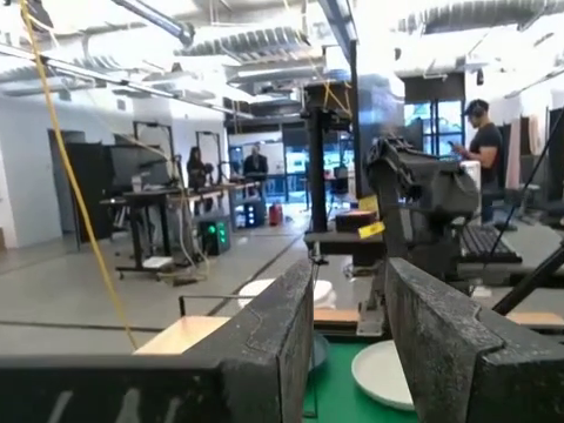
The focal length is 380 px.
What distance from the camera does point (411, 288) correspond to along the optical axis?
3.23 inches

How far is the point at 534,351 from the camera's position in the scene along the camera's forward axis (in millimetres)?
54

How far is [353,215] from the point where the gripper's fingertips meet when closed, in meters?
1.061

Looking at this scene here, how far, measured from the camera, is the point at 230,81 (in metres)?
5.418

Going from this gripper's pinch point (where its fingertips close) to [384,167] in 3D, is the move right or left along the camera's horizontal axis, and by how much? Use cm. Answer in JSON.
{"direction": "right", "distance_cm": 19.5}

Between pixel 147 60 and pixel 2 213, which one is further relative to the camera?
pixel 2 213

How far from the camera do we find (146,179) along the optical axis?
13.413ft

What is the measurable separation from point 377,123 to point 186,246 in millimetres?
3498

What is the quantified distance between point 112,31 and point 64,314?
10.123ft

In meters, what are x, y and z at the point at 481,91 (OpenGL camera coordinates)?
(2.738, 1.659, -4.996)

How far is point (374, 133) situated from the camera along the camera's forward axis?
3.697 ft

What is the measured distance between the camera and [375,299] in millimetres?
846

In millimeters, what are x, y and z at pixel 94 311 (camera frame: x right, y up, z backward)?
(-1497, -809, -3181)

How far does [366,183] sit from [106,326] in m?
2.569

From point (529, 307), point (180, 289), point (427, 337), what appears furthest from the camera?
point (180, 289)

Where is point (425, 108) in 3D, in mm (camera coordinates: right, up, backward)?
(1969, 1406, -5048)

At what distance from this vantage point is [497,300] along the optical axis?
34.80 inches

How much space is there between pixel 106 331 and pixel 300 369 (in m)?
3.087

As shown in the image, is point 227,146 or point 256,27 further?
point 227,146

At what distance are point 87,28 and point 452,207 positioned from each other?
16.463 ft

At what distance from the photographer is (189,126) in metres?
5.667

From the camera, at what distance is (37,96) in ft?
19.401

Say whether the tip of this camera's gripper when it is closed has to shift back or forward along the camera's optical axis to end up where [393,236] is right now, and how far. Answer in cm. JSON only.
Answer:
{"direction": "forward", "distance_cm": 63.0}

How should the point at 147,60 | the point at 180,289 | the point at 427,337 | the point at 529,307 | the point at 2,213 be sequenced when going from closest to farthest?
the point at 427,337, the point at 529,307, the point at 180,289, the point at 147,60, the point at 2,213

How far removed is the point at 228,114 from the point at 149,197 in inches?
87.45

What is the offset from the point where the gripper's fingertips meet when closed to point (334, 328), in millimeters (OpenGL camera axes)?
(91, -227, -688)

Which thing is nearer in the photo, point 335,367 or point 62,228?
point 335,367
